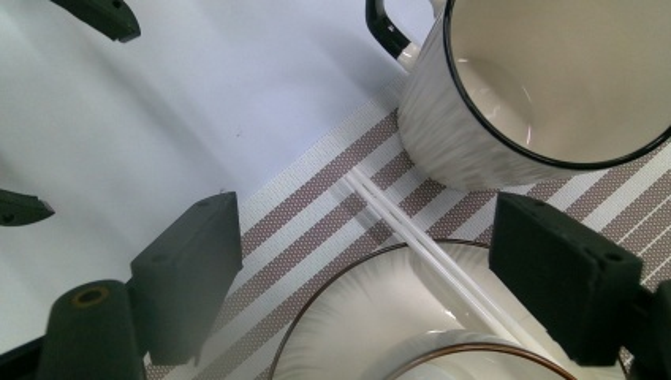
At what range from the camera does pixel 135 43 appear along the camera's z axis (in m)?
0.22

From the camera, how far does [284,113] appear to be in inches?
8.39

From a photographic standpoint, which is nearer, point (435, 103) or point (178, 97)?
point (435, 103)

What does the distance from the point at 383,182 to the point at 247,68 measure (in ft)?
0.36

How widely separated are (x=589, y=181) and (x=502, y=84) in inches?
3.12

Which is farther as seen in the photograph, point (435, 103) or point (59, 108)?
point (59, 108)

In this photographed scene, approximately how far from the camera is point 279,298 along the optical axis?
20.1 cm

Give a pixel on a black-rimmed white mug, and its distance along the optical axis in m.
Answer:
(507, 87), 0.214 m

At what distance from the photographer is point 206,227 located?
0.250 ft

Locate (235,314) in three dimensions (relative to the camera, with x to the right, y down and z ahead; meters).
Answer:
(-0.058, 0.073, 0.200)

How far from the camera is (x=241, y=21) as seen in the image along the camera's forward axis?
8.64 inches

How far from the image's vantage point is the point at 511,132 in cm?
21.1

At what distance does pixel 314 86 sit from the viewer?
21.5 centimetres

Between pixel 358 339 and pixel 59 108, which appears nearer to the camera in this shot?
pixel 358 339

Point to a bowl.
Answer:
[466,357]

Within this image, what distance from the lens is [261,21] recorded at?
21.9 centimetres

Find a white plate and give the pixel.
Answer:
(348,315)

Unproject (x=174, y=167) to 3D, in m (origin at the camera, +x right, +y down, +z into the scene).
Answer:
(-0.098, -0.014, 0.209)

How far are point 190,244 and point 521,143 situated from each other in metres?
0.20

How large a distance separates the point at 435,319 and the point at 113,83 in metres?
0.24
